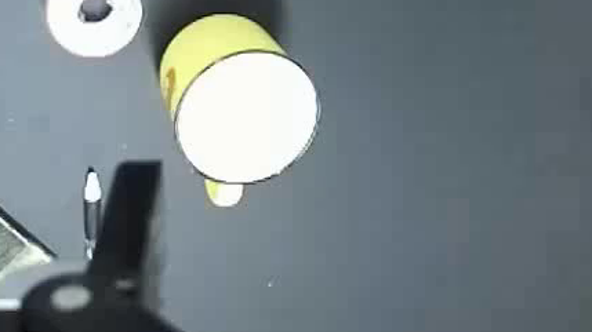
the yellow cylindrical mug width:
8.7 centimetres
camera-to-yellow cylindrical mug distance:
63.3 centimetres
